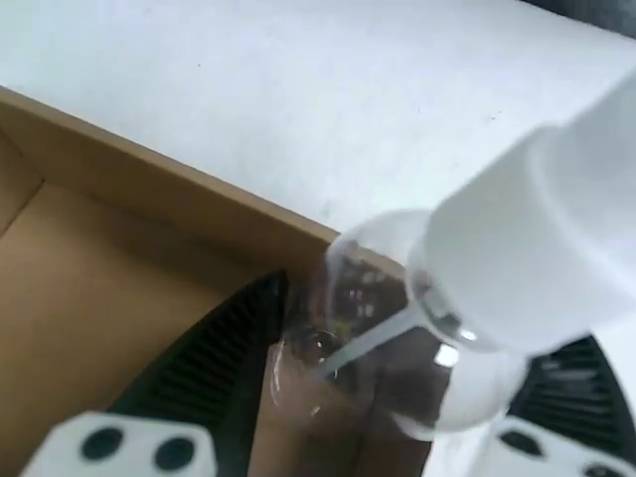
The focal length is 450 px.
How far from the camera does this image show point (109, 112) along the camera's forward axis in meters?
0.198

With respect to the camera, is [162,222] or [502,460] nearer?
[502,460]

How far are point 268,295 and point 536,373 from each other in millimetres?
65

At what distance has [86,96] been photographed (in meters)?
0.200

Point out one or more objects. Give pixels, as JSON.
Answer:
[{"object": "clear bottle", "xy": [367, 299]}]

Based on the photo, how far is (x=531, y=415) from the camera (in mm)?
83

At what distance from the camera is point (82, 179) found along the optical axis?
0.165 metres

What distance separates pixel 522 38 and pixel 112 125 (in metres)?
0.206

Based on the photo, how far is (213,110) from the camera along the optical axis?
202mm

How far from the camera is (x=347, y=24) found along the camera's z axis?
0.229m

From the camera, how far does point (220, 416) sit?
0.276ft

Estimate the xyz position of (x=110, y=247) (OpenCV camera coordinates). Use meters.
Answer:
(-0.083, 0.004, 0.172)

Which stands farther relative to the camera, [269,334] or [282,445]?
[282,445]

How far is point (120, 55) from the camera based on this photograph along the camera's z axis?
0.211 metres

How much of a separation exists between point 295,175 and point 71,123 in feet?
0.281

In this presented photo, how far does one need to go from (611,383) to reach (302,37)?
0.199 metres

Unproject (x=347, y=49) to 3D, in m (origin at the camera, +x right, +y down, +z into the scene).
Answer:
(0.010, -0.094, 0.223)
